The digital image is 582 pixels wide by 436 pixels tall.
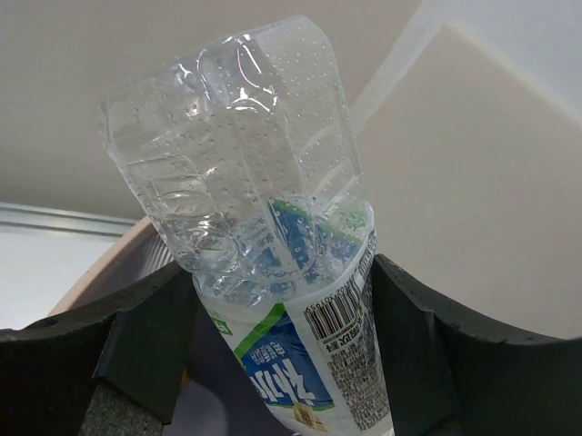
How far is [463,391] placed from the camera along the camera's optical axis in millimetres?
64

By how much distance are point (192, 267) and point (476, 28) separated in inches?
21.74

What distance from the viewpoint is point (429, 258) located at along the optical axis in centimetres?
51.2

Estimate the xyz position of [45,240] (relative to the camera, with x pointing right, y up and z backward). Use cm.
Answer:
(-39.8, -3.9, -55.3)

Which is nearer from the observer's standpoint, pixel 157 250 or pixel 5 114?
pixel 157 250

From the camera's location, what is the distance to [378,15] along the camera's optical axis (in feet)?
1.788

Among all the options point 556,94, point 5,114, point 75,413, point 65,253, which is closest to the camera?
point 75,413

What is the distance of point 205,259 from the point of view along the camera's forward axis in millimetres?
129

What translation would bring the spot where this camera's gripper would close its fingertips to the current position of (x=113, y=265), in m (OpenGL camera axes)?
(-0.131, -0.018, -0.112)

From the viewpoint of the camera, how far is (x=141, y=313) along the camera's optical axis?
0.091 meters

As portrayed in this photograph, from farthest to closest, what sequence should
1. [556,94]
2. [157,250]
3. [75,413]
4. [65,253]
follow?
1. [65,253]
2. [556,94]
3. [157,250]
4. [75,413]

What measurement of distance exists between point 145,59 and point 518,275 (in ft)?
1.829

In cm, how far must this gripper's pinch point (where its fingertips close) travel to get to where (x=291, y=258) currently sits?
2.7

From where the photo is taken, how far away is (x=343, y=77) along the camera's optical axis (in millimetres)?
612

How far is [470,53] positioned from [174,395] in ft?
1.834

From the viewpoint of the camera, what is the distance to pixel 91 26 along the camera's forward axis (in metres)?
0.447

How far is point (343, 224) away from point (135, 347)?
0.081 meters

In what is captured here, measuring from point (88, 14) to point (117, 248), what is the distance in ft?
1.137

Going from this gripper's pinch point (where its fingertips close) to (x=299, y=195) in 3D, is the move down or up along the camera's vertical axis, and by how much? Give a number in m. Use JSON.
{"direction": "up", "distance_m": 0.026}

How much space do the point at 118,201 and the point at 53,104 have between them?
211 mm

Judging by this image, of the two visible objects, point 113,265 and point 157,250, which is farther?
point 157,250

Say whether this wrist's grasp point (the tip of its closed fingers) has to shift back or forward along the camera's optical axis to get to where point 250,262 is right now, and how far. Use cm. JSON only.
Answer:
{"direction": "back", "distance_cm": 2.4}

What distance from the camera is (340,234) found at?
0.133 metres

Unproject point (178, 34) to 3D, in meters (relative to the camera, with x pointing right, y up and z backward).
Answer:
(-0.165, 0.248, -0.484)

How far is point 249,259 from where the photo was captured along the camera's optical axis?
0.412 ft

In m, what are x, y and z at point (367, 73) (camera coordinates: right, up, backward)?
(0.120, 0.248, -0.619)
